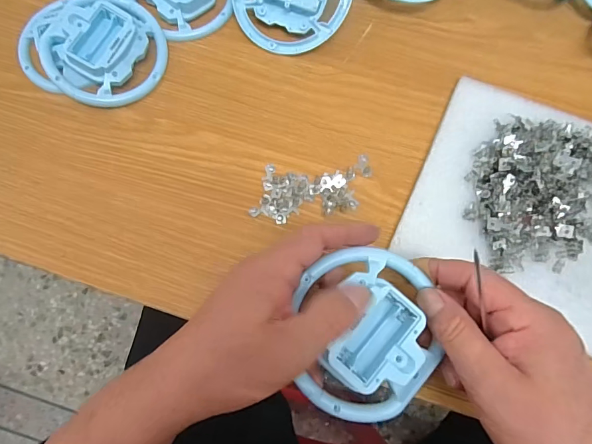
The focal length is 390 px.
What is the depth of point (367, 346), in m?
0.22
